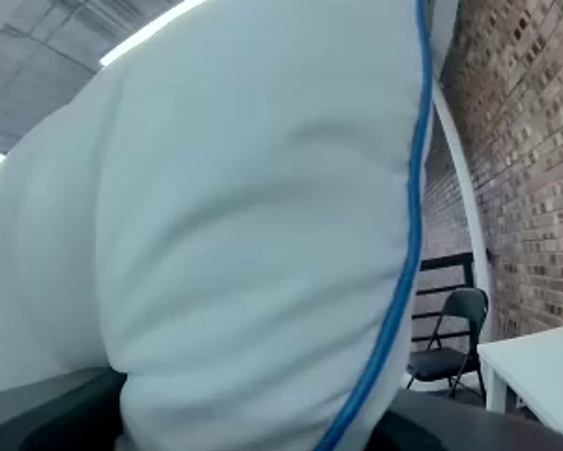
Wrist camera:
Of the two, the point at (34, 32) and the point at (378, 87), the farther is the point at (34, 32).
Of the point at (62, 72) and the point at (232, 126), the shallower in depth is the point at (232, 126).
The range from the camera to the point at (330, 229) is 0.059 metres.
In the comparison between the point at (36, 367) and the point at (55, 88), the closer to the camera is the point at (36, 367).
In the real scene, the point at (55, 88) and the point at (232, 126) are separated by 3.070 metres, point to point.
